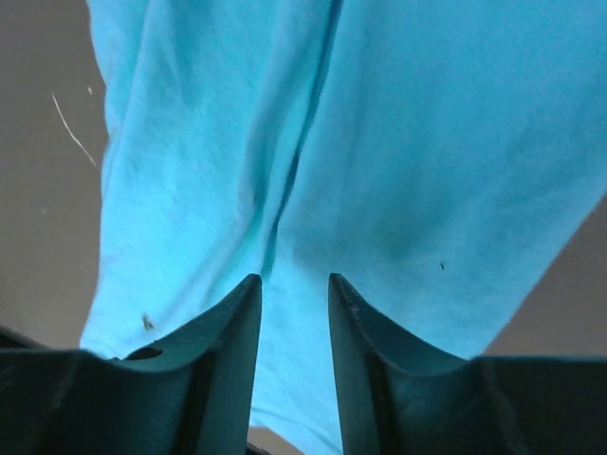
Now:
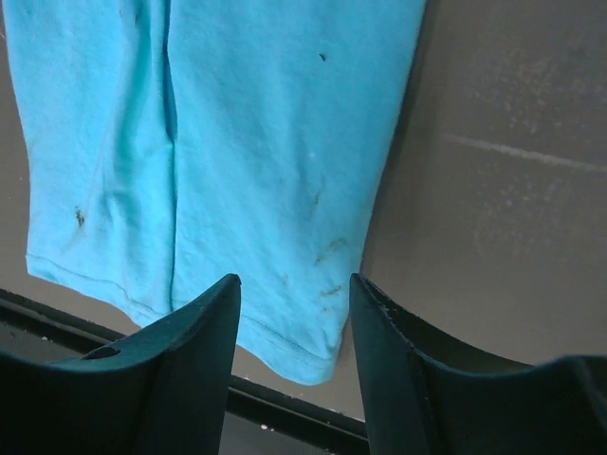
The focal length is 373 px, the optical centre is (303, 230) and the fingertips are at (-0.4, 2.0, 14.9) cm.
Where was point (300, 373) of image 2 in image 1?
out of view
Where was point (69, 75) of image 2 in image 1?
[164, 218]
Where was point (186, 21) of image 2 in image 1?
[306, 208]
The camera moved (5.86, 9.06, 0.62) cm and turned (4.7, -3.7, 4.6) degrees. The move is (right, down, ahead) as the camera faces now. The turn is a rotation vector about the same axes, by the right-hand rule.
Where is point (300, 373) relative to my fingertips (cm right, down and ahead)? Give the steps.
Same point in image 1: out of view, so can't triangulate
Estimated depth ≈ 20.7 cm
Right of the camera = (x - centre x) * depth / focal length = (300 - 303) * 20.7 / 373 = -0.2 cm
Down from the camera = (y - centre y) * depth / focal length = (373 - 230) * 20.7 / 373 = 7.9 cm
Offset = (right, down, depth) - fingertips = (-0.2, 7.9, 20.7) - (-0.4, 2.0, 14.9) = (0.2, 5.9, 5.8) cm
Between the fingers? no
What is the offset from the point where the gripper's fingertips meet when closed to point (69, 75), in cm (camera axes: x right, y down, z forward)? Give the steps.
Same point in image 1: (164, 218)
Lens distortion: small
Corrected for the turn = (164, 218) rotated by (-4.7, 3.7, -4.6) degrees = (191, 259)
Disparity in y = 259 - 75 = 184 px
Pixels from centre = 259 - 230 = 29 px
Depth = (focal length * move down - pixels from centre * move ahead) / disparity = (373 * 9.06 - 29 * 0.62) / 184 = (3379.38 - 17.98) / 184 = 3361.4 / 184 = 18.3 cm
Right of the camera ≈ -11.6 cm
Down from the camera ≈ -7.7 cm
Offset = (right, down, depth) - fingertips = (-11.6, -7.7, 18.3) - (-0.4, 2.0, 14.9) = (-11.2, -9.7, 3.4) cm
Between the fingers? no
